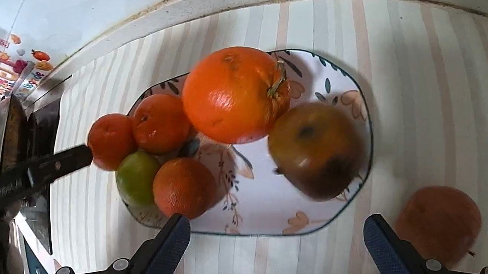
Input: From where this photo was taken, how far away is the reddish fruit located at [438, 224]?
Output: 4.6 inches.
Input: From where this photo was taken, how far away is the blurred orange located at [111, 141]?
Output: 7.5 inches.
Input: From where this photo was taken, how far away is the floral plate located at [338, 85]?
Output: 7.1 inches.
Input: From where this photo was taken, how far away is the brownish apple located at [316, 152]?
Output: 5.0 inches.
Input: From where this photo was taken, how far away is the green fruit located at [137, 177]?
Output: 7.1 inches.
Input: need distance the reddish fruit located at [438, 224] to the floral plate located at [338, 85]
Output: 5.1 inches.
